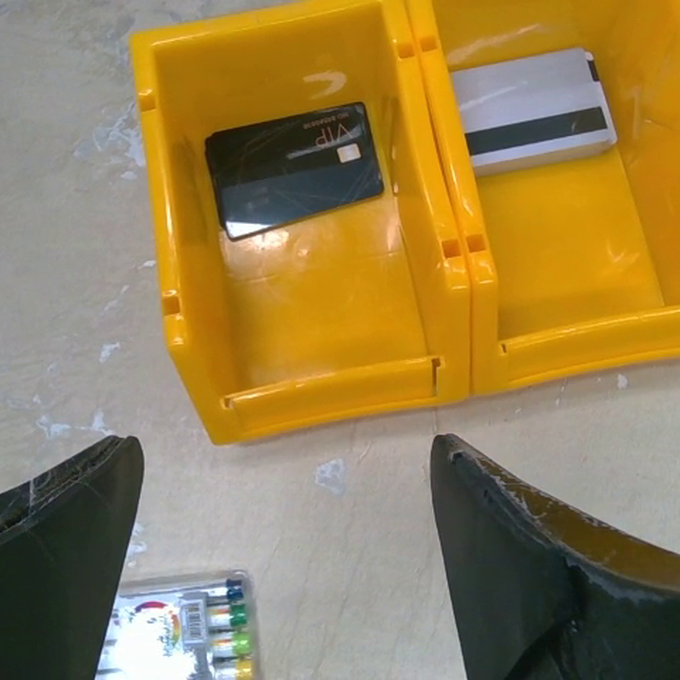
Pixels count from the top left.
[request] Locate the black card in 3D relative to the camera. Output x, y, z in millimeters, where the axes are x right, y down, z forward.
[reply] -11, -94, 324
